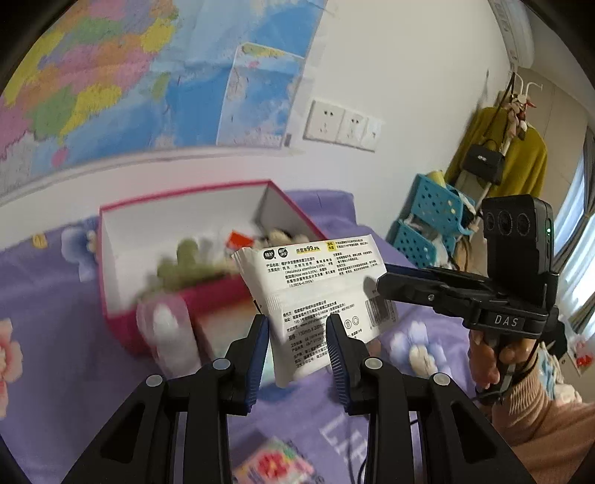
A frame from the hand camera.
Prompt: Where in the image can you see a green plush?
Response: [182, 261]

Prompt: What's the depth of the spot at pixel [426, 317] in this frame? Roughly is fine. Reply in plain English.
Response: I'd estimate 366 millimeters.

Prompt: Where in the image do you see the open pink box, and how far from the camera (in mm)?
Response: [217, 293], 213 millimeters

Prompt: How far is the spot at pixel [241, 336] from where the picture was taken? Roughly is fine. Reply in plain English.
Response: It's roughly 211 millimeters from the lens.

